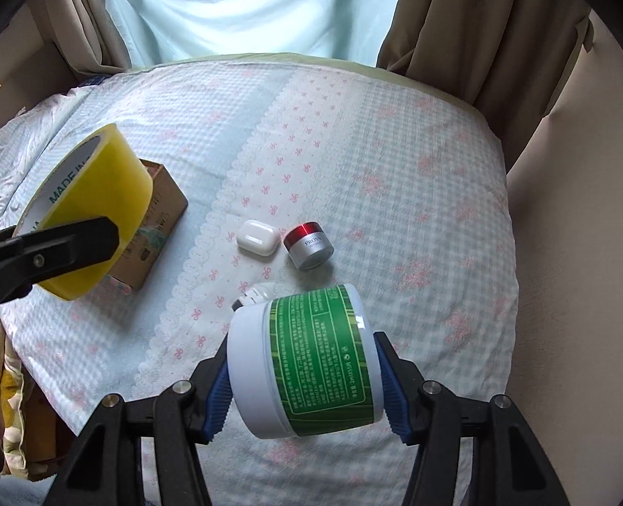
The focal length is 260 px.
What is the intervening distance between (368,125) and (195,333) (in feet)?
1.538

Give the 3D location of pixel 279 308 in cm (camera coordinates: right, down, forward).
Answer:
(-1.3, 2.2, 10.0)

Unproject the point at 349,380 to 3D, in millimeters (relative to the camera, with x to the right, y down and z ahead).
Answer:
(12, 40, 73)

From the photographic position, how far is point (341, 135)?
437 mm

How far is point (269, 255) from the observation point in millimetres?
346

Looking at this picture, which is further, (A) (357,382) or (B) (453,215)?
(B) (453,215)

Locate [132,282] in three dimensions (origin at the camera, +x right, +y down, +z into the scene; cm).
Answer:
(-26.3, 3.8, 30.9)

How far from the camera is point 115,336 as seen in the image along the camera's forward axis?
0.295 meters

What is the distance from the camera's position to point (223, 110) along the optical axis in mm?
477

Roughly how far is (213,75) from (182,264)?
55.8cm

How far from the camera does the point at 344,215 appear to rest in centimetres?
37.1

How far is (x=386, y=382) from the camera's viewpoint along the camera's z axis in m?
0.077

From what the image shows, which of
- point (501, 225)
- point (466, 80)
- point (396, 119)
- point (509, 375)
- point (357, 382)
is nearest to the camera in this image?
point (357, 382)

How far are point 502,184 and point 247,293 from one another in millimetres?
540

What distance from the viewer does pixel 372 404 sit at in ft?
0.237

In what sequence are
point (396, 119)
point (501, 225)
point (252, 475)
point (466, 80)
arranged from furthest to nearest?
1. point (466, 80)
2. point (396, 119)
3. point (501, 225)
4. point (252, 475)

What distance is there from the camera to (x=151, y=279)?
1.114 ft

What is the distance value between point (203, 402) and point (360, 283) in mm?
287

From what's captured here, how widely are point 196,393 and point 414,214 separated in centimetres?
37.7

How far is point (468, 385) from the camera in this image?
0.267 meters

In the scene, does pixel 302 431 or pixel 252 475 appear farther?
pixel 252 475

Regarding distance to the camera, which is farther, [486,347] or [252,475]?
[486,347]

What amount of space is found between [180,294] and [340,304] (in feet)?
1.026
